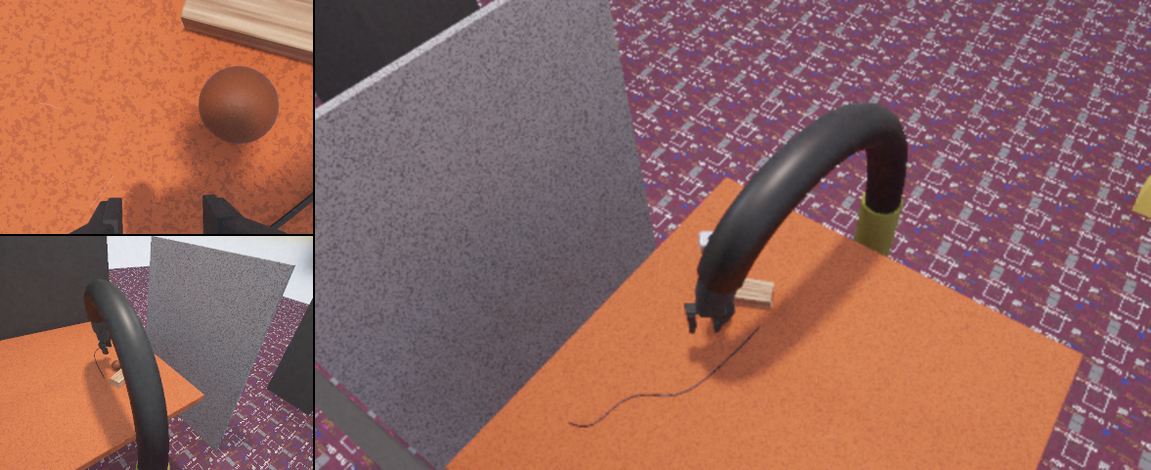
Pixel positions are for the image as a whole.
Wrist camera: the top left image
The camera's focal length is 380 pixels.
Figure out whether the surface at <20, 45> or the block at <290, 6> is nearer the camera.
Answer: The block at <290, 6>, I think.
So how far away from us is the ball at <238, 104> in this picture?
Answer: Roughly 18.8 cm.
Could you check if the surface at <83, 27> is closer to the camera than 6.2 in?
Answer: nope
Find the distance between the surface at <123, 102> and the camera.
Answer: Somewhere near 24.1 cm.
